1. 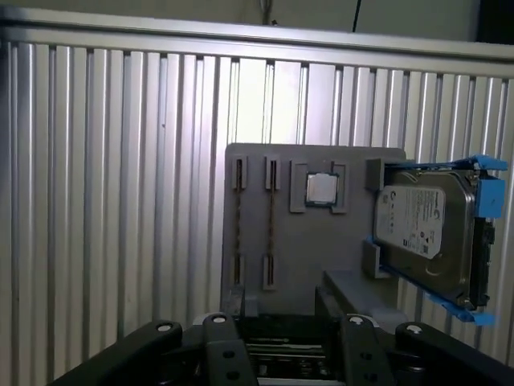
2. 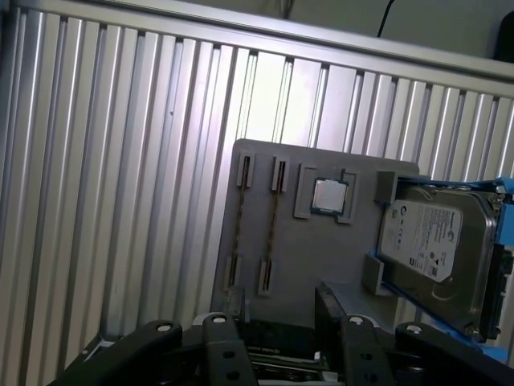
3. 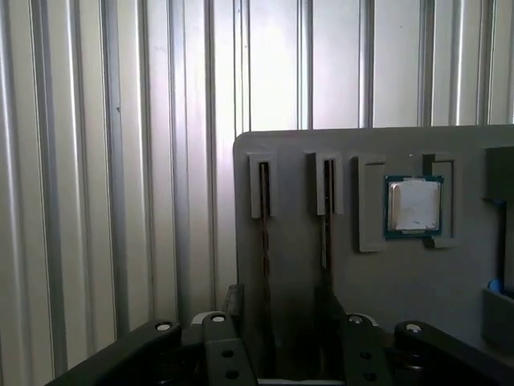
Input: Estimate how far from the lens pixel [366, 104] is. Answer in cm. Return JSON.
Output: {"result_cm": 20.1}
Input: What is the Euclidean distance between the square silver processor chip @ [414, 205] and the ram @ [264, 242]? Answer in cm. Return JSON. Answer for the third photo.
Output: {"result_cm": 9.2}
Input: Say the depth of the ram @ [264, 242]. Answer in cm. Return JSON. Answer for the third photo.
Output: {"result_cm": 19.0}
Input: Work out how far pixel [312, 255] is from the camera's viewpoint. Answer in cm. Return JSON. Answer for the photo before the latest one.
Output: {"result_cm": 34.8}
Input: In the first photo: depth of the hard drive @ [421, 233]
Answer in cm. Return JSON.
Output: {"result_cm": 27.0}
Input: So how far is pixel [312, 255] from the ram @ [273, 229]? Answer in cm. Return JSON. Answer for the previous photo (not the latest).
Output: {"result_cm": 5.3}
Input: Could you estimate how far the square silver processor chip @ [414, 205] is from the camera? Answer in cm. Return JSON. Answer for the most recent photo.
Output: {"result_cm": 18.8}
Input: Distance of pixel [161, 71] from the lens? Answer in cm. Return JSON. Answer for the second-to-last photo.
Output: {"result_cm": 33.4}
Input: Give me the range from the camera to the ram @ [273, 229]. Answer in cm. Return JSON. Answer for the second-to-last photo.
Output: {"result_cm": 34.1}
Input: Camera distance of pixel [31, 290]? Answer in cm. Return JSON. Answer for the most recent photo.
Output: {"result_cm": 19.8}
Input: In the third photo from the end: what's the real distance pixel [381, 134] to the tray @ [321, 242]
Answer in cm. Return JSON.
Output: {"result_cm": 14.3}
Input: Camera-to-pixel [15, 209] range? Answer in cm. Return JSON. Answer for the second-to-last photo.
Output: {"result_cm": 33.6}
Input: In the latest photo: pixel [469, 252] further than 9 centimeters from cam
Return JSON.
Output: {"result": true}
